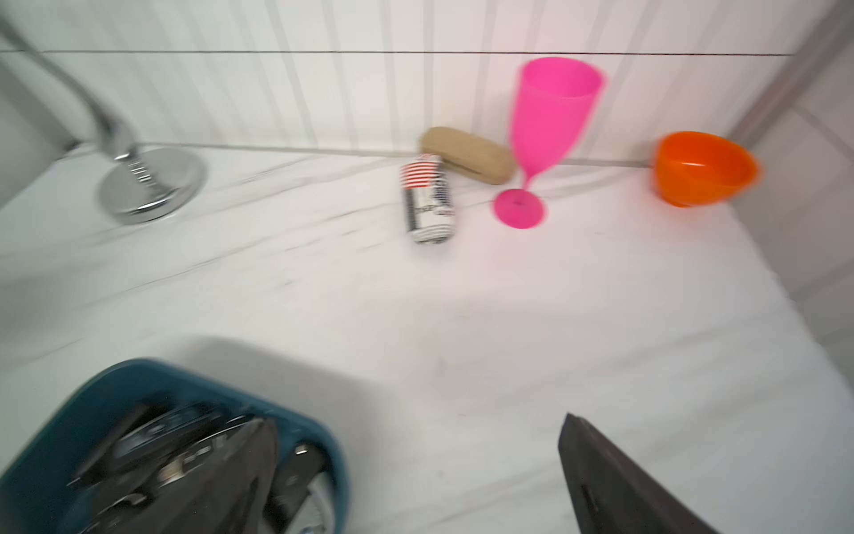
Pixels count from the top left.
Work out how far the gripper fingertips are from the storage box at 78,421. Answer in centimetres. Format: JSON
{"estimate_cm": 32.3}
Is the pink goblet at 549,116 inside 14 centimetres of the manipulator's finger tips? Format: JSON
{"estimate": false}
